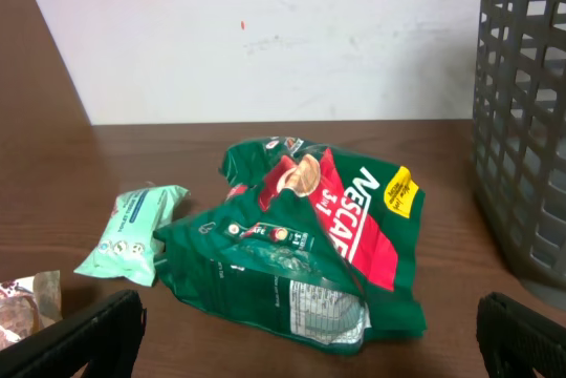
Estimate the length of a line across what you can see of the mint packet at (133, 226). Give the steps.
Actual span ≈ 10.0 cm
Opposite edges: (113, 277), (149, 187)
Span in pixels = sqrt((149 - 113)^2 + (277 - 187)^2) = 97 px
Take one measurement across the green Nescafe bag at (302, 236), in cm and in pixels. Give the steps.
Actual span ≈ 17.9 cm
Opposite edges: (274, 333), (329, 146)
Span in pixels = sqrt((329 - 274)^2 + (333 - 146)^2) = 195 px
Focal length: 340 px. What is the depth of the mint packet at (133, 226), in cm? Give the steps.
Distance from the camera = focal length * actual span / span in pixels = 340 * 10.0 / 97 = 35.1 cm
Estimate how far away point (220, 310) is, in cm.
27.8
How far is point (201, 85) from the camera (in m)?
0.61
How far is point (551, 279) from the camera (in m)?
0.26
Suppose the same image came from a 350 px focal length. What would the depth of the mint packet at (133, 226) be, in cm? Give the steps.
Distance from the camera = focal length * actual span / span in pixels = 350 * 10.0 / 97 = 36.1 cm
